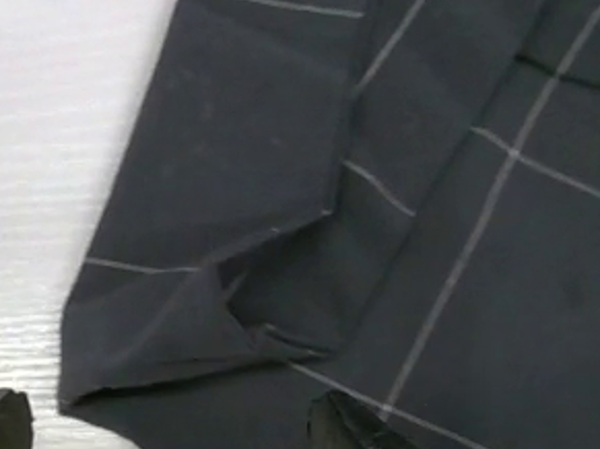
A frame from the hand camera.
**Question:** How far is the spot at (269, 169) from me, looking through this camera (cm)?
**Answer:** 24.8 cm

**Question:** Depth reading at the spot at (370, 64) (cm)?
**Answer:** 25.5 cm

**Question:** Based on this photo, what's the distance between the spot at (543, 410) and the spot at (458, 50) (cm)?
**Answer:** 11.0 cm

**Question:** Compute the norm of the vector from the spot at (182, 153) to the spot at (370, 64). [cm]
**Answer:** 6.3 cm

**Question:** Calculate the distance from the spot at (100, 270) to the spot at (269, 169). [cm]
**Answer:** 5.9 cm

